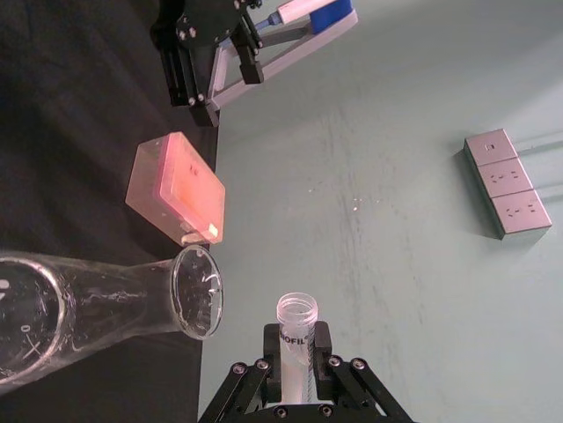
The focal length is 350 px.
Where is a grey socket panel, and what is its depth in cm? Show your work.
Location: (500, 182)
Endpoints: (483, 194), (527, 177)
Apparent size = √((527 − 483)² + (194 − 177)²) = 47 px
Real size ≈ 9.5 cm
Distance = focal length × real size / apparent size = 350 × 9.5 / 47 = 70.7 cm
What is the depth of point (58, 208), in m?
0.277
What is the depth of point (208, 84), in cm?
59.9
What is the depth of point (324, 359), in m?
0.141
